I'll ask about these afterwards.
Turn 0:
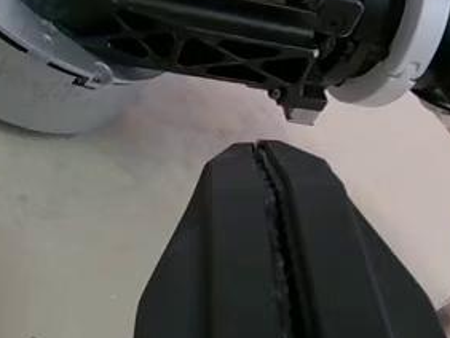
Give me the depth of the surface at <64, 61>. Looks like 15.3 cm.
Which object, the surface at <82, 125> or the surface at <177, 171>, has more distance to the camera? The surface at <177, 171>.
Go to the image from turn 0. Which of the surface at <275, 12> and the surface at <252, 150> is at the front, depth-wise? The surface at <252, 150> is closer to the camera.
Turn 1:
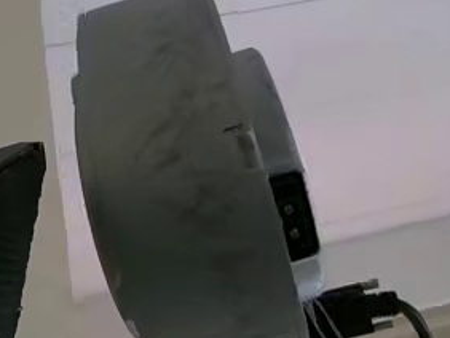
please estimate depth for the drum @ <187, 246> Looks like 9.8 cm.
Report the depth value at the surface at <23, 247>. The camera is 9.1 cm from the surface at <23, 247>.
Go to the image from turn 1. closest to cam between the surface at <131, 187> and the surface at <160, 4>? The surface at <131, 187>.
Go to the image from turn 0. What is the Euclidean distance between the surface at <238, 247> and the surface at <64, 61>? Straight line: 10.0 cm.
